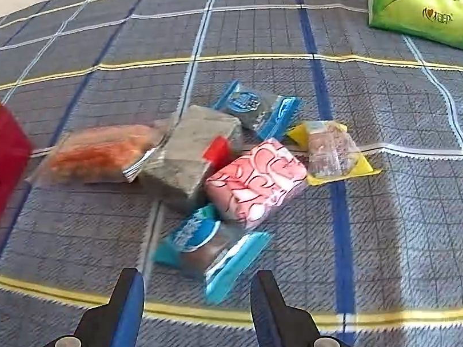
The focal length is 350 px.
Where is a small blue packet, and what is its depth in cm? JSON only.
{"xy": [214, 250], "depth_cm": 15.7}
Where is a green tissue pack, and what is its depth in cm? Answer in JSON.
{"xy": [432, 3], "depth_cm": 24.2}
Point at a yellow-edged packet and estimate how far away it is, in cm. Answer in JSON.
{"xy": [334, 158], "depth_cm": 18.3}
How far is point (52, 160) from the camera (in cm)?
22.7
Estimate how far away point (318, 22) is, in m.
0.31
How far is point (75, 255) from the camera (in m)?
0.20
